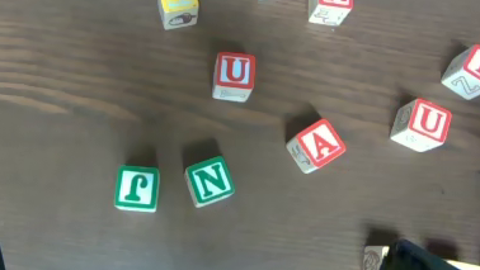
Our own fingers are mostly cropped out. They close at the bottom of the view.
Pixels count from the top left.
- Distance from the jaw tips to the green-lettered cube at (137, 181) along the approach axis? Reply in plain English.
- Projected onto the approach axis, the distance from the fingertips to the green-lettered cube at (137, 181) comes to 180 millimeters.
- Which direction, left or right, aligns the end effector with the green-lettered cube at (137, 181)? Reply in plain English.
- Measured against the claw, the green-lettered cube at (137, 181) lies left.
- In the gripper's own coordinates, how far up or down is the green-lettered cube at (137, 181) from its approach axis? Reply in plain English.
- The up/down move of the end effector in its own frame that lines it up with the green-lettered cube at (137, 181) is 102 millimeters down.
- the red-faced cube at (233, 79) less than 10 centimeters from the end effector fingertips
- no
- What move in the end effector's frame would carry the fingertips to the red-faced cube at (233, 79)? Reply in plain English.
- Using the gripper's own axes, the move from the fingertips to the red-faced cube at (233, 79) is 35 millimeters right, 44 millimeters down and 238 millimeters forward.
